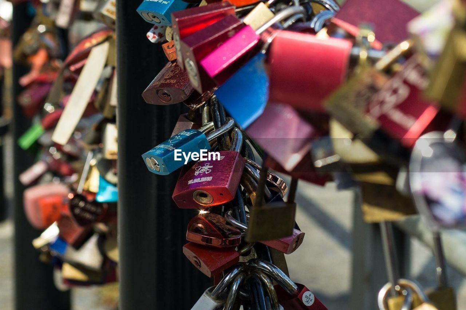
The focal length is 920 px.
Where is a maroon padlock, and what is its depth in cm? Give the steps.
Position in the image: (403, 104)
Edges: (402, 144), (414, 55)
Apparent size = √((414 - 402)² + (144 - 55)²) = 90 px
Physical size ≈ 4.0 cm
Distance from the camera = focal length × physical size / apparent size = 920 × 4.0 / 90 = 40.9 cm
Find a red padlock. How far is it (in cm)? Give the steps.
Position in the image: (306, 68)
Edges: (269, 89), (351, 44)
Apparent size = √((351 - 269)² + (89 - 44)²) = 94 px
Physical size ≈ 4.3 cm
Distance from the camera = focal length × physical size / apparent size = 920 × 4.3 / 94 = 42.1 cm
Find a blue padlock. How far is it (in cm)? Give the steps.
Position in the image: (182, 148)
Edges: (146, 166), (233, 121)
Apparent size = √((233 - 146)² + (166 - 121)²) = 98 px
Physical size ≈ 6.0 cm
Distance from the camera = focal length × physical size / apparent size = 920 × 6.0 / 98 = 56.3 cm
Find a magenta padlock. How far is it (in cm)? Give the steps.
Position in the image: (241, 48)
Edges: (208, 73), (300, 6)
Apparent size = √((300 - 208)² + (73 - 6)²) = 114 px
Physical size ≈ 6.0 cm
Distance from the camera = focal length × physical size / apparent size = 920 × 6.0 / 114 = 48.4 cm
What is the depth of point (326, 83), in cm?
42.0
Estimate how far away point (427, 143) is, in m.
0.401
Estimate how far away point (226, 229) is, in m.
0.584
